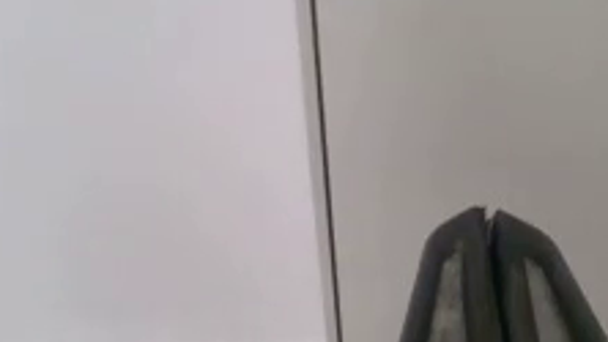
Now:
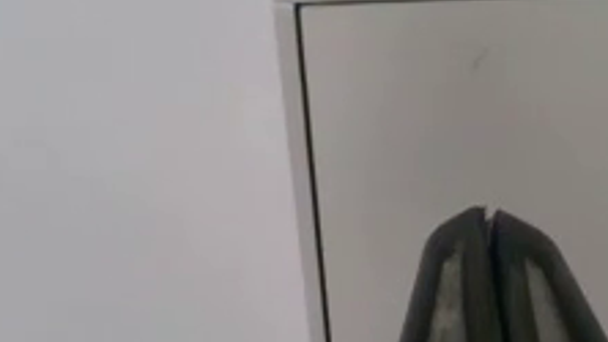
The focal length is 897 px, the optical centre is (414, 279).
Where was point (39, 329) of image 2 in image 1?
[71, 243]
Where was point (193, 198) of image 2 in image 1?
[211, 118]
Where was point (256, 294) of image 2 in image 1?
[266, 211]
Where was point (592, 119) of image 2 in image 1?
[547, 4]
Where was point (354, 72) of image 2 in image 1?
out of view
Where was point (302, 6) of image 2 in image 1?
out of view
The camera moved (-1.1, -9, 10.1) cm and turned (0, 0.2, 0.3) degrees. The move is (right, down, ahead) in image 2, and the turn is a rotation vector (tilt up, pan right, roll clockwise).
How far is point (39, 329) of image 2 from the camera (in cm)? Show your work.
In image 1: (71, 243)
Lens distortion: small
With the camera's turn undone = (71, 243) rotated by (0, -0.2, -0.3) degrees = (67, 245)
Shift in y = 245 - 329 = -84 px
Pixels from centre = 245 - 279 = -34 px
Depth = (focal length · move down - pixels from centre · move ahead) / shift = (897 · (-9) - (-34) · 10.1) / (-84) = (-8073 - (-343.4)) / (-84) = -7729.6 / (-84) = 92.0 cm
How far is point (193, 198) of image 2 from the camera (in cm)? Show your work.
In image 1: (211, 118)
Lens distortion: small
With the camera's turn undone = (211, 118) rotated by (0, -0.2, -0.3) degrees = (207, 119)
Shift in y = 119 - 198 = -79 px
Pixels from centre = 119 - 279 = -160 px
Depth = (focal length · move down - pixels from centre · move ahead) / shift = (897 · (-9) - (-160) · 10.1) / (-79) = (-8073 - (-1616)) / (-79) = -6457 / (-79) = 81.7 cm
